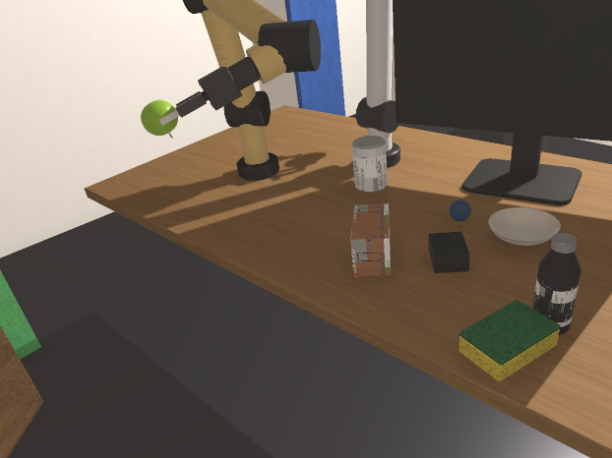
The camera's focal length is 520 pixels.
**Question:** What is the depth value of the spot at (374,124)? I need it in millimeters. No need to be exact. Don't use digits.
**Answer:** One thousand two hundred thirty millimetres.

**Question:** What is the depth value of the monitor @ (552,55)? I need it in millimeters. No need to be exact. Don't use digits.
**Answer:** Nine hundred seventy-five millimetres.

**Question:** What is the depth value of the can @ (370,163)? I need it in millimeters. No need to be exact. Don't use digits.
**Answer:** One thousand one hundred thirty millimetres.

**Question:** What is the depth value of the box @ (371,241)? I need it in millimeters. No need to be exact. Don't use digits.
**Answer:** Eight hundred fifty-seven millimetres.

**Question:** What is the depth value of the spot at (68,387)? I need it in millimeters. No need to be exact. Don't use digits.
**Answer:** One thousand eight hundred ninety-two millimetres.

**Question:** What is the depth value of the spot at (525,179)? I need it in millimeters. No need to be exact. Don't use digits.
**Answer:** One thousand one hundred thirteen millimetres.

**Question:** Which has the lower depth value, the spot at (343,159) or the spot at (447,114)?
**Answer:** The spot at (447,114).

